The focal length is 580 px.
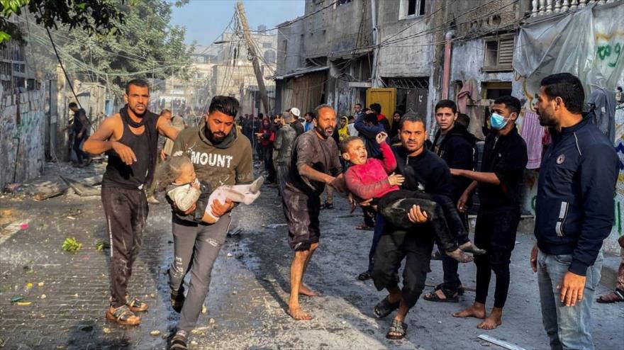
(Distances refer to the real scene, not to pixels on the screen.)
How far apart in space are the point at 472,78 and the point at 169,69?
2521cm

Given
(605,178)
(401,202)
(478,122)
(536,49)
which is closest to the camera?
(605,178)

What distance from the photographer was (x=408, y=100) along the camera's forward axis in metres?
15.9

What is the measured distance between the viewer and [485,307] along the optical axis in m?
5.75

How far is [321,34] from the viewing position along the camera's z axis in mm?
24453

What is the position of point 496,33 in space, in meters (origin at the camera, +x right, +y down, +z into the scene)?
(3.76, -2.88, 11.77)

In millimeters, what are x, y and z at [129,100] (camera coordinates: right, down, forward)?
(-1599, -655, 5070)

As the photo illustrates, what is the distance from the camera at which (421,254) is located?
4.86 m

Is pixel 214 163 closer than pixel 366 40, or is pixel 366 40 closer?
pixel 214 163

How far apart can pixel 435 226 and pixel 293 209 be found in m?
1.51

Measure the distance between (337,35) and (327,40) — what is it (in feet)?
4.27

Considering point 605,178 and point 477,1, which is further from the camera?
point 477,1

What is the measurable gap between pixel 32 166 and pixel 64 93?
6.78 meters

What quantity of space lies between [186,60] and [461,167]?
31879 mm

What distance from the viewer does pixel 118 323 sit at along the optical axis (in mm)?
5078

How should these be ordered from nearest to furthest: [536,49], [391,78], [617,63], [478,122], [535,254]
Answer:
[535,254] < [617,63] < [536,49] < [478,122] < [391,78]

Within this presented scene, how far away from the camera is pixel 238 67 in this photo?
39844 millimetres

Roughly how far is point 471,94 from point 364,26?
7.99 meters

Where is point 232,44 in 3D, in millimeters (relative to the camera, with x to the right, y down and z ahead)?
(-3780, -6254, 27688)

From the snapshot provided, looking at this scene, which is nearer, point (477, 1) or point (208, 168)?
point (208, 168)

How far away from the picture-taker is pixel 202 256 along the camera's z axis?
15.0 ft

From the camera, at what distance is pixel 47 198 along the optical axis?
12.2m

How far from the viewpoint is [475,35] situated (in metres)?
12.5
